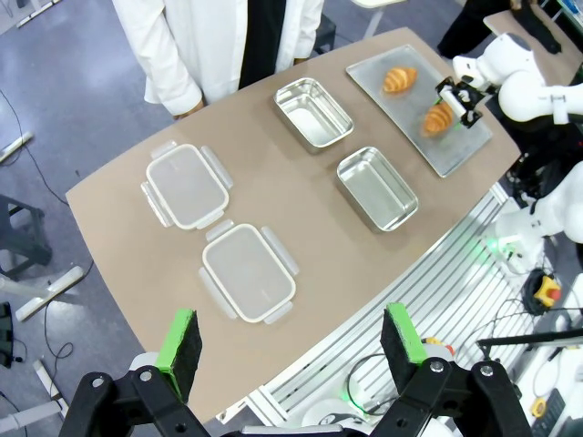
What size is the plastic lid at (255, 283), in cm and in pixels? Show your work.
Real size ≈ 18.7 cm
Edge pixels: (222, 236), (275, 310)
Apparent size = √((275 − 222)² + (310 − 236)²) = 91 px
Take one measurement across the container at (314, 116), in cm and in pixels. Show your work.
Real size ≈ 18.2 cm
Edge pixels: (291, 83), (334, 142)
Apparent size = √((334 − 291)² + (142 − 83)²) = 73 px
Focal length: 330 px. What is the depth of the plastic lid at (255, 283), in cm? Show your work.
Depth = focal length × real size / apparent size = 330 × 18.7 / 91 = 67.8 cm
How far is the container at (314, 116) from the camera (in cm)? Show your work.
Depth = focal length × real size / apparent size = 330 × 18.2 / 73 = 82.3 cm
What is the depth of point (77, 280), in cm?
136.2
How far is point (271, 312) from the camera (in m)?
0.646
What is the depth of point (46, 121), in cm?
156.3
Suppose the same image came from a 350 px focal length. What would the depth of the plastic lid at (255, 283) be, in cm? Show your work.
Depth = focal length × real size / apparent size = 350 × 18.7 / 91 = 71.9 cm
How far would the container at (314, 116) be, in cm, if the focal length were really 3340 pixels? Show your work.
Depth = focal length × real size / apparent size = 3340 × 18.2 / 73 = 832.7 cm
